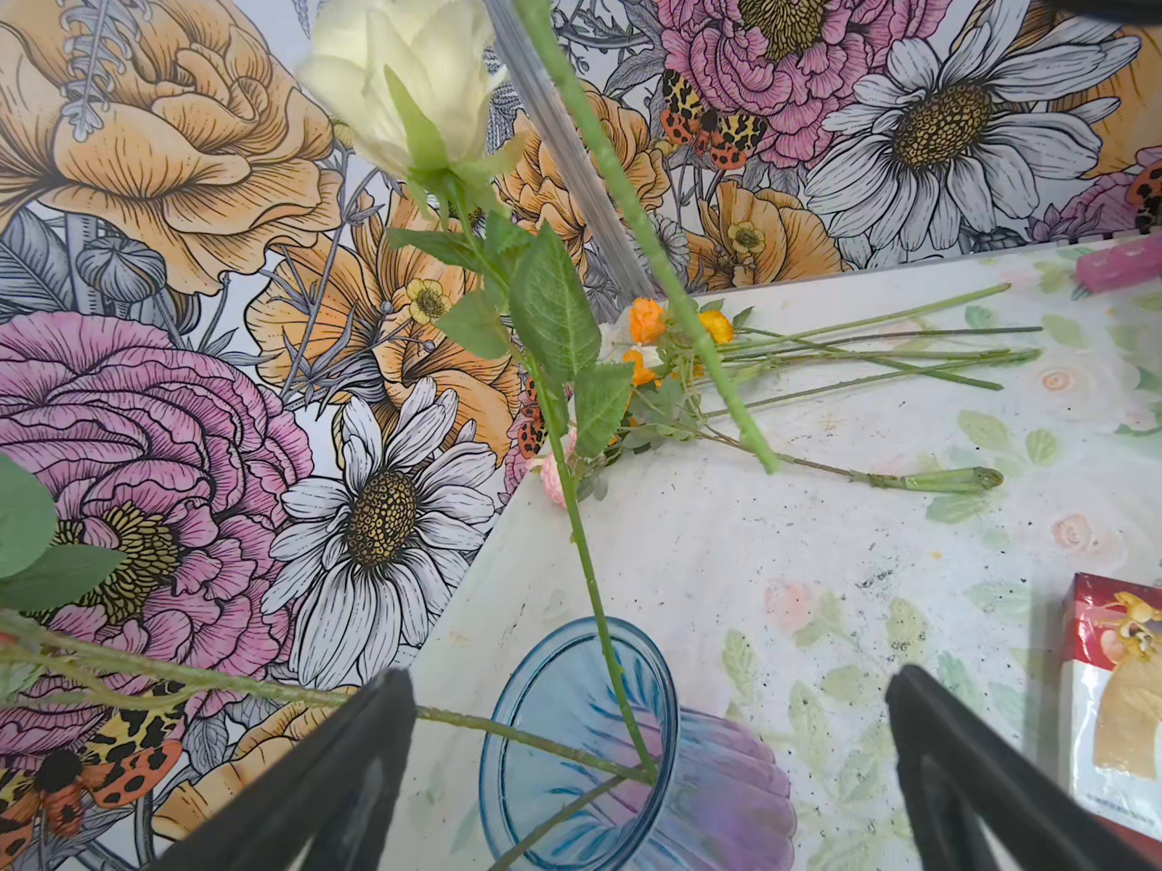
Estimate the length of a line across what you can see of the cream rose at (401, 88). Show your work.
Real span ≈ 6.9 cm
Endpoints: (308, 88), (493, 88)
Span in pixels = 493 − 308 = 185 px
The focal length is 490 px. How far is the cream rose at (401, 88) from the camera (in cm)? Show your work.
Distance = focal length × real span / span in pixels = 490 × 6.9 / 185 = 18.3 cm
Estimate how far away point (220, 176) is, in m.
0.462
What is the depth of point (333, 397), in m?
0.541
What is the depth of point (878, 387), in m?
0.545
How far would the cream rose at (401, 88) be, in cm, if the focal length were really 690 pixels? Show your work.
Distance = focal length × real span / span in pixels = 690 × 6.9 / 185 = 25.7 cm
